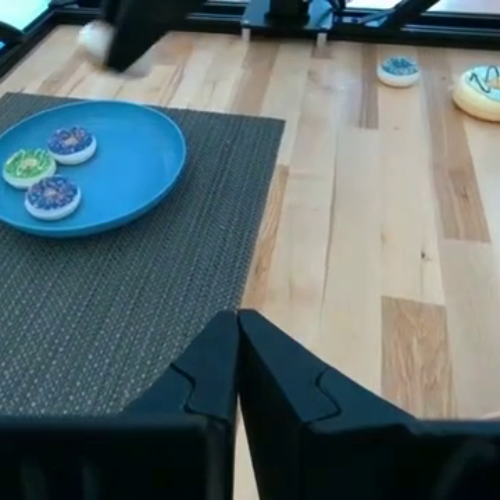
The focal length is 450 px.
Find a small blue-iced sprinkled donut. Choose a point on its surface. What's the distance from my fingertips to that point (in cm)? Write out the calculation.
Where the fingertips would meet: at (240, 333), depth ≈ 11.0 cm
Small blue-iced sprinkled donut: at (74, 140), depth ≈ 46.0 cm
Ahead = object depth - fingertip depth = 46.0 - 11.0 = 35.0 cm
Right of the fingertips ≈ -13.8 cm
Down from the fingertips ≈ -13.5 cm
Straight-line distance = √(ahead² + right² + down²) = √(35.0² + (-13.8)² + (-13.5)²) = 40.0 cm
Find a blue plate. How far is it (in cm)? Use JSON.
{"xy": [129, 174], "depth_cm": 44.1}
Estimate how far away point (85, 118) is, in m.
0.49
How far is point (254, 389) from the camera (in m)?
0.08
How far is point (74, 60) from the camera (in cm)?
62.8
